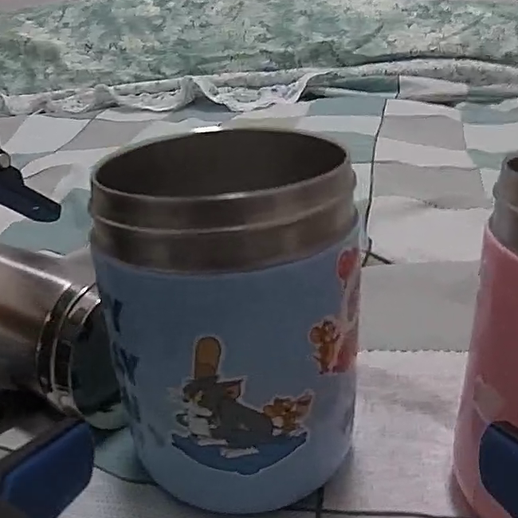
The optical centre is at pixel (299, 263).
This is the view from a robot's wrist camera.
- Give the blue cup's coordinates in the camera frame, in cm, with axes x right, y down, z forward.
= -1.3, 1.7, 15.6
